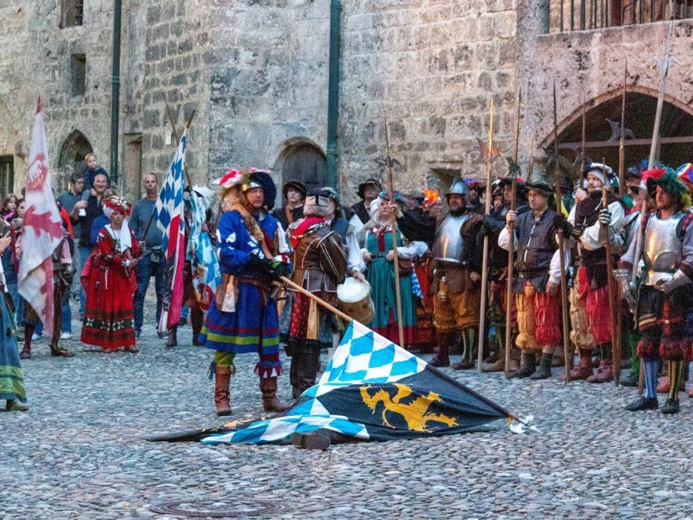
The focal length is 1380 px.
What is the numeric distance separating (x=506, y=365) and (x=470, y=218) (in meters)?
1.48

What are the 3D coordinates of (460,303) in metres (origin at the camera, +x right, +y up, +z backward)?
(0.97, -0.37, -11.84)

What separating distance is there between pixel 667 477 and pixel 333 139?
1200 centimetres

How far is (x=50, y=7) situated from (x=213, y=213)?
22.2 feet

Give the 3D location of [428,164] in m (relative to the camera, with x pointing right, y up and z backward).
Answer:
(1.01, 1.17, -17.09)

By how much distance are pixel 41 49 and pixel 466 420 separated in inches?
651

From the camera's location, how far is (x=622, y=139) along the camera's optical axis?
32.2 feet

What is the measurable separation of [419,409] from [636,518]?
2453 millimetres

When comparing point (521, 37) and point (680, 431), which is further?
point (521, 37)

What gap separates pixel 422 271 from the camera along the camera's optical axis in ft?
42.3

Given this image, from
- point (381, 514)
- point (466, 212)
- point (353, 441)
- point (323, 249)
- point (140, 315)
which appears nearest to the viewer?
point (381, 514)

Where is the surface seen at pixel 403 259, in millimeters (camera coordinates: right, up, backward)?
(517, 4, -12530)

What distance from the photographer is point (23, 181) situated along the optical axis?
2321cm

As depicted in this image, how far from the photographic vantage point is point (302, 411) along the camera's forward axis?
798 centimetres

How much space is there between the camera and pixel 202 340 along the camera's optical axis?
8905 millimetres

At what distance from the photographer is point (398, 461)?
713 centimetres

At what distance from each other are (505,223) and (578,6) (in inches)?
230

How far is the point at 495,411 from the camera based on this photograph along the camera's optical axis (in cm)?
816

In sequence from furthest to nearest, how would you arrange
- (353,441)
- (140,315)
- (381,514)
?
(140,315)
(353,441)
(381,514)

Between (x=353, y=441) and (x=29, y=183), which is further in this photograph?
(x=29, y=183)

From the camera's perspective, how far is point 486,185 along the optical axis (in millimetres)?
11386

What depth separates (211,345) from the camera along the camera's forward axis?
875 cm

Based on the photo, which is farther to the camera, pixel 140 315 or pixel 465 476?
pixel 140 315
